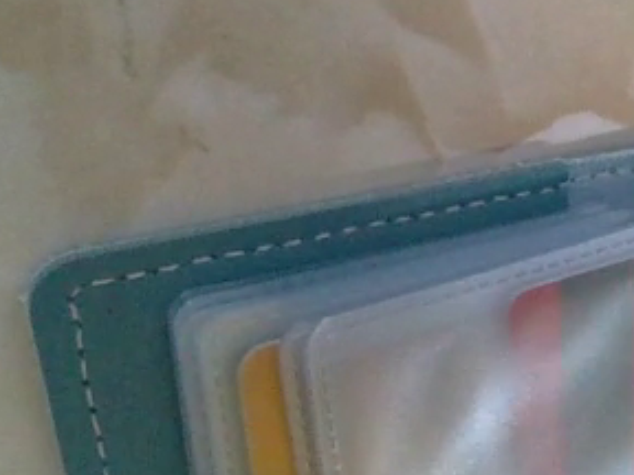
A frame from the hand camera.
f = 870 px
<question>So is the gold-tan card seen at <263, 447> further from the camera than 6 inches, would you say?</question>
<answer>nope</answer>
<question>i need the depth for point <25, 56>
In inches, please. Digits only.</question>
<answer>3.0</answer>
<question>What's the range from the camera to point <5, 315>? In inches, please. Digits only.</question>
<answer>3.2</answer>
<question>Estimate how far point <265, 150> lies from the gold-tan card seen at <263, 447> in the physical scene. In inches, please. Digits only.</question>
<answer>1.2</answer>
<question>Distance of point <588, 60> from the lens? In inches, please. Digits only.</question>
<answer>3.8</answer>
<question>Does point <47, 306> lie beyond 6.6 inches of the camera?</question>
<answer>nope</answer>
